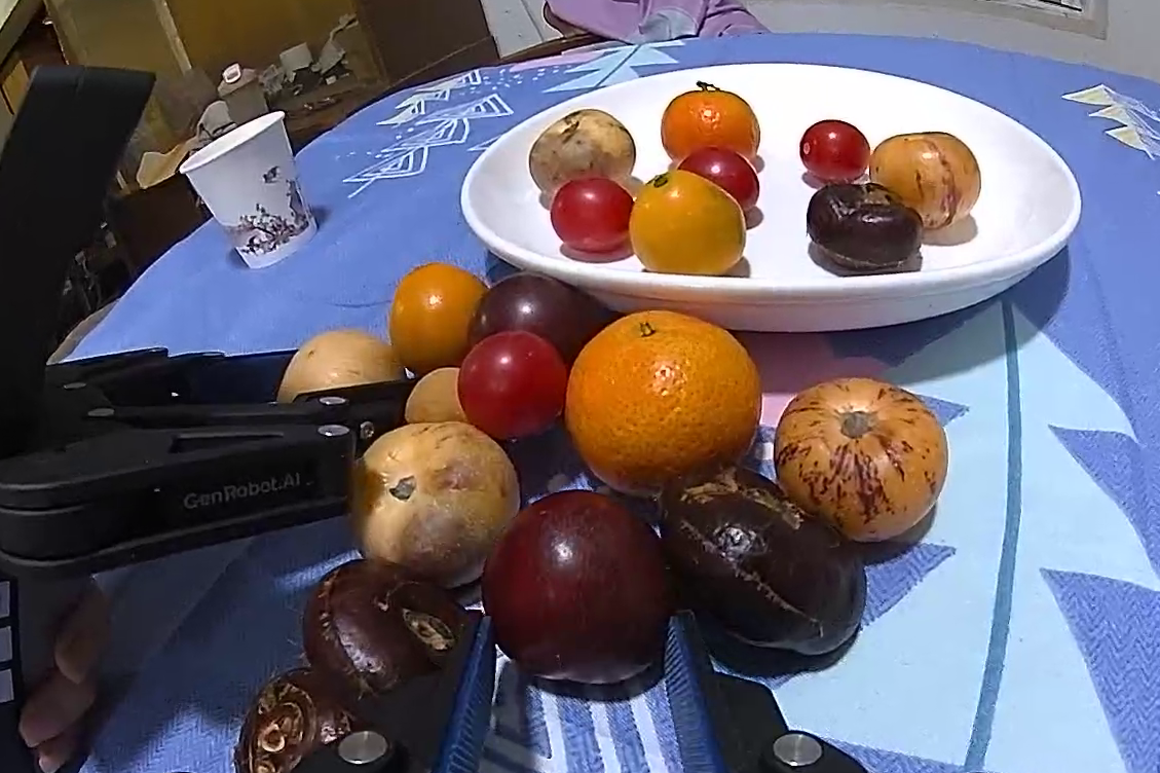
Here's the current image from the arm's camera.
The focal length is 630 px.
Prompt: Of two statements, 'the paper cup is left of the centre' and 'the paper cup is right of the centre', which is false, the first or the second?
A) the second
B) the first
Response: A

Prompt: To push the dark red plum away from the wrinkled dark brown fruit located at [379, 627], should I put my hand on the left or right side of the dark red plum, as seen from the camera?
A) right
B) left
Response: B

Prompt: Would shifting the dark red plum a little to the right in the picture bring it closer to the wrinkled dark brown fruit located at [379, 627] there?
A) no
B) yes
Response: A

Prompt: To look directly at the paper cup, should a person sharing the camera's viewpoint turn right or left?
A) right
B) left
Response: B

